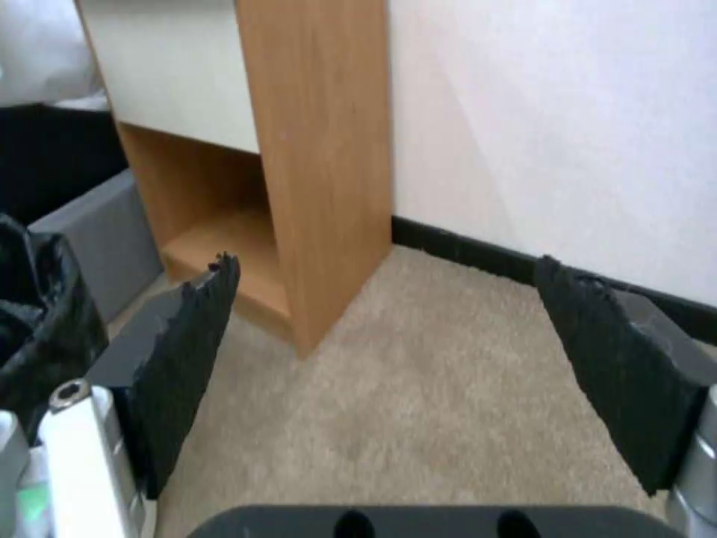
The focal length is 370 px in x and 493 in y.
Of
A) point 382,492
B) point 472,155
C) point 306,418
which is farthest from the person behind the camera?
point 472,155

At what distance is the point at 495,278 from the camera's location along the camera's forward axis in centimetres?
71.6

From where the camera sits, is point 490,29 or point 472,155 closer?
point 490,29

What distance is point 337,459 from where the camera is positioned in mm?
492

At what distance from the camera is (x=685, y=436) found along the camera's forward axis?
73mm

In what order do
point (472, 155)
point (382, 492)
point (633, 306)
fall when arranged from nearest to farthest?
point (633, 306) → point (382, 492) → point (472, 155)

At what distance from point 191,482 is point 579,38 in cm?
69.1

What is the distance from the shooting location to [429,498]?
44.6 centimetres

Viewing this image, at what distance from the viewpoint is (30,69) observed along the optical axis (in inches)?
22.32

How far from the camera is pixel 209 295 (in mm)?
105

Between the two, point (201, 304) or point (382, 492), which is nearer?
point (201, 304)

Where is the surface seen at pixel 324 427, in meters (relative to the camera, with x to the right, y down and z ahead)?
(-0.049, 0.170, 0.527)

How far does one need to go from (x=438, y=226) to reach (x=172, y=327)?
27.98 inches

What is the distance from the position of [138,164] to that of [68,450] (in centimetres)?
75.5

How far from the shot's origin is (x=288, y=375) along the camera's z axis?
597mm

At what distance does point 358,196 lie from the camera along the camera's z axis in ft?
2.182

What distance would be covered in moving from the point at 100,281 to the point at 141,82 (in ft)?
1.053

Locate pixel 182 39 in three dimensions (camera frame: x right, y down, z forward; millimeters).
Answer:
(-221, -217, 455)

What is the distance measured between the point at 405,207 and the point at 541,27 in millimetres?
353

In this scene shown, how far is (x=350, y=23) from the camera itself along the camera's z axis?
0.555m

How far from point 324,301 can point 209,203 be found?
1.267 ft

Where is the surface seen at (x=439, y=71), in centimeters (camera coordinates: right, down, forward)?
(13.8, -25.4, 61.9)

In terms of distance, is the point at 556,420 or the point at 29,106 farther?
the point at 29,106
